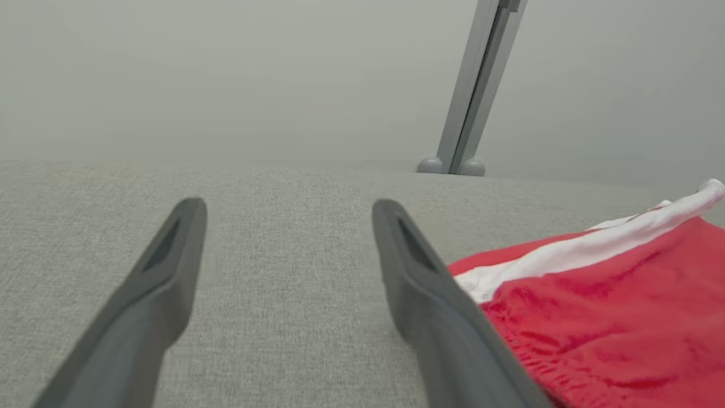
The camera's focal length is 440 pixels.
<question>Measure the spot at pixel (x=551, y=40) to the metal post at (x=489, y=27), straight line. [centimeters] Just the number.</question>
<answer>9.4</answer>
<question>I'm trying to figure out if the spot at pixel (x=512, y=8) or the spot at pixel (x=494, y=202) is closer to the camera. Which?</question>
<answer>spot at pixel (x=494, y=202)</answer>
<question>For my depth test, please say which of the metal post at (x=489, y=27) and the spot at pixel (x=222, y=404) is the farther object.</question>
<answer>metal post at (x=489, y=27)</answer>
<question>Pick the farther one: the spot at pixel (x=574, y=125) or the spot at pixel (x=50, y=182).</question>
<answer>spot at pixel (x=574, y=125)</answer>
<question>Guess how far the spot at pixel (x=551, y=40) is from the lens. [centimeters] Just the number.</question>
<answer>64.5</answer>
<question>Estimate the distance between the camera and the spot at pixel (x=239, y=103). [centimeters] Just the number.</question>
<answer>63.4</answer>
